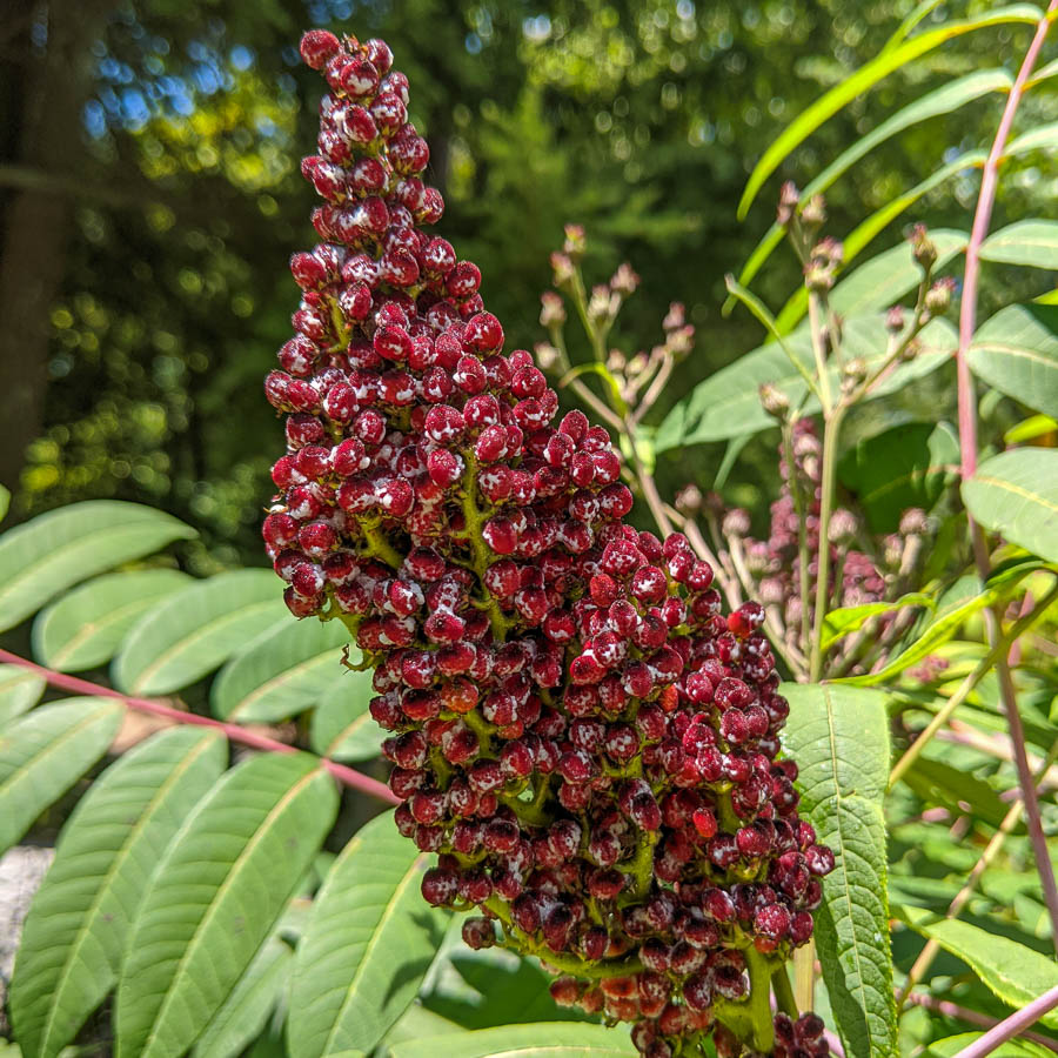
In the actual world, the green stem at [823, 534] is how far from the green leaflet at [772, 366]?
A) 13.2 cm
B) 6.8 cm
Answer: B
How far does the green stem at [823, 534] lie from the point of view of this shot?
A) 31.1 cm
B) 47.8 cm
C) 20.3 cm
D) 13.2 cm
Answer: A
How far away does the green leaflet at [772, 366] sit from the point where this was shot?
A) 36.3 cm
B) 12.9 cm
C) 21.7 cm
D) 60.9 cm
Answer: A
